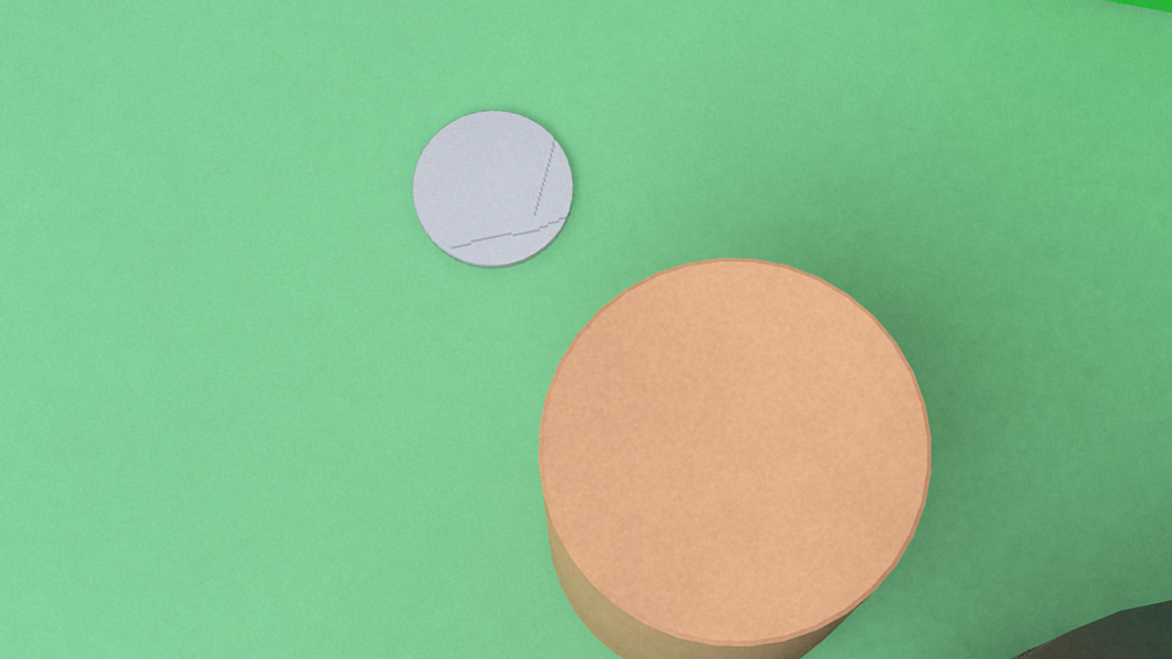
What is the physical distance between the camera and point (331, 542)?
385mm

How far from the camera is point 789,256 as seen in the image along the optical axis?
1.293 feet

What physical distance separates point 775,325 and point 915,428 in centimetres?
2.1

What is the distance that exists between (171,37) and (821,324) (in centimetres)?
13.3

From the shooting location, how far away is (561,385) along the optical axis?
1.045 feet

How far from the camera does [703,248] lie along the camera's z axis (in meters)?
0.39

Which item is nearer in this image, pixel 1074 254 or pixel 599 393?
pixel 599 393

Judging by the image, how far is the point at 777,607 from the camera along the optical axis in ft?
1.03

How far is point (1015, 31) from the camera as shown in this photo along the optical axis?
15.80 inches

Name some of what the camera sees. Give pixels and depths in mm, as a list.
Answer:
- coin (493, 189): 394 mm

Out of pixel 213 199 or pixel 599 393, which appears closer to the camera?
pixel 599 393

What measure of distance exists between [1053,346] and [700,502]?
0.10 meters

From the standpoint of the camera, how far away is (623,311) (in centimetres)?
32.0

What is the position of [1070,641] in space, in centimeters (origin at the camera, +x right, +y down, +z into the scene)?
(4.6, 2.9, 24.2)

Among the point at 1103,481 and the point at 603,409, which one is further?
the point at 1103,481

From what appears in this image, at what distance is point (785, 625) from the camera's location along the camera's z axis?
312 millimetres

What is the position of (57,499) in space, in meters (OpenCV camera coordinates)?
(-0.080, 0.026, 0.387)

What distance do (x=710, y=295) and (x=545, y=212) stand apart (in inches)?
3.04
